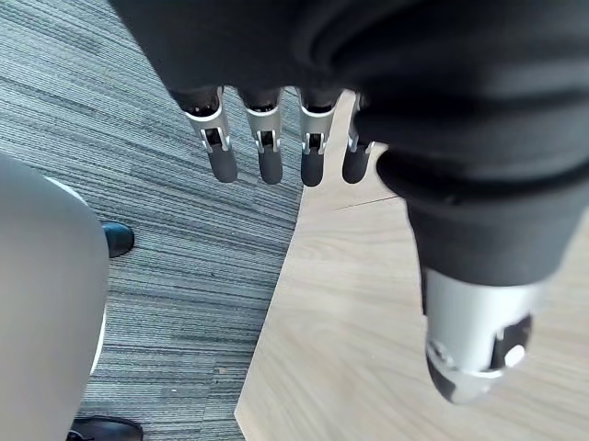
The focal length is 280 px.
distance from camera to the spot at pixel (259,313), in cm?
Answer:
64.5 centimetres
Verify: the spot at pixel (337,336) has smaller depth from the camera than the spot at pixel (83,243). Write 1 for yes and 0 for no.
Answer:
0
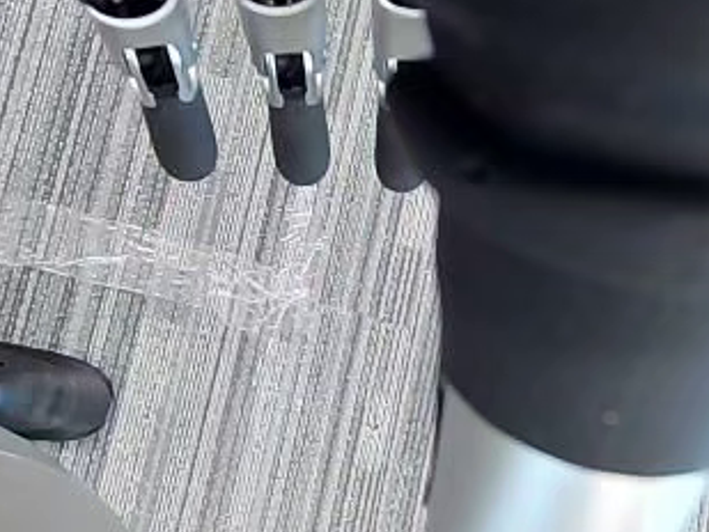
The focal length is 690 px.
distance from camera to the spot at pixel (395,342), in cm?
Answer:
66.6 centimetres
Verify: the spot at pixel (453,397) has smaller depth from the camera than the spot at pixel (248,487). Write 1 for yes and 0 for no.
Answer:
1
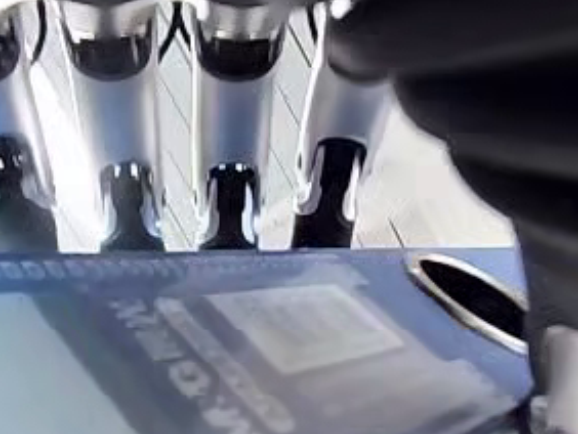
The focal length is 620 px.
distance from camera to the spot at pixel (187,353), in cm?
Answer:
7.1 centimetres
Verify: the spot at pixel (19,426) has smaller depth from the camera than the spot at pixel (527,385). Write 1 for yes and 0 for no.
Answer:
1
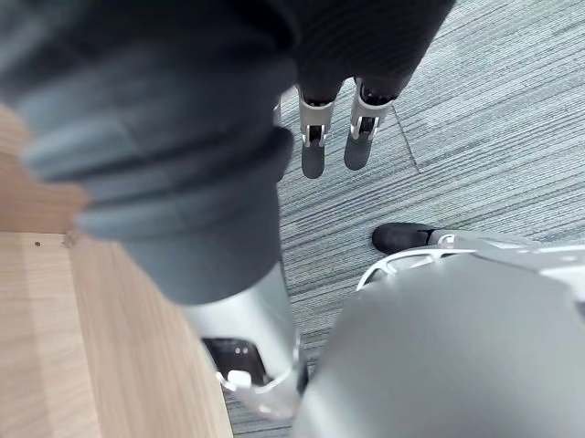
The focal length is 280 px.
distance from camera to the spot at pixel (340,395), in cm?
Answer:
8.0 centimetres
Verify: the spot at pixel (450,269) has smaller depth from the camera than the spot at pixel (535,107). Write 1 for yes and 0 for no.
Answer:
1
